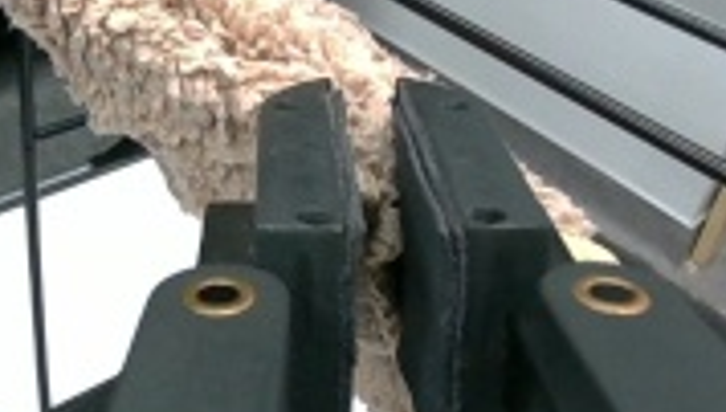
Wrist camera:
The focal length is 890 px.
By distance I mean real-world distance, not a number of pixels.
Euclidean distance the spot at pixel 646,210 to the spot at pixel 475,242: 60.6 inches
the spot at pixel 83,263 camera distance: 19.0 inches
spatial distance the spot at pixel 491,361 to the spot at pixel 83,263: 17.1 inches
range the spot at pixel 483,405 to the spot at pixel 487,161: 0.9 inches
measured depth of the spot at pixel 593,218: 62.9 inches
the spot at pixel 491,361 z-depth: 3.2 inches
